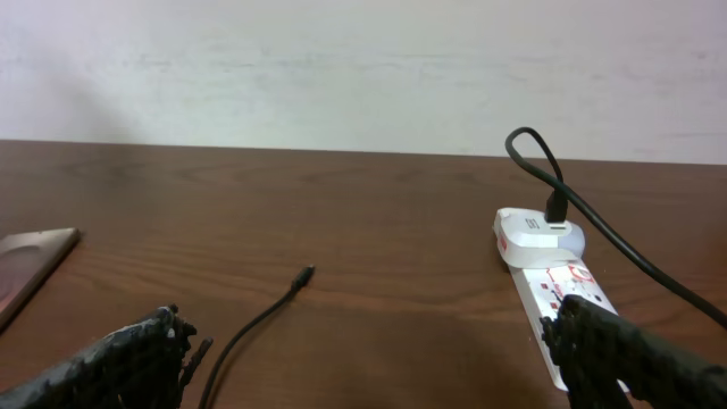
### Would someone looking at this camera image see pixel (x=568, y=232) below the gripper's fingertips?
no

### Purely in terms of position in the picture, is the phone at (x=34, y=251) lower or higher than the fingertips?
higher

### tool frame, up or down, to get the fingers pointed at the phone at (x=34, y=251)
down

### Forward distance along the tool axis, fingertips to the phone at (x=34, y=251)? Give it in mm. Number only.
252

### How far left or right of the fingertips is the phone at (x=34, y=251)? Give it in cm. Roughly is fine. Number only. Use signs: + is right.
-34

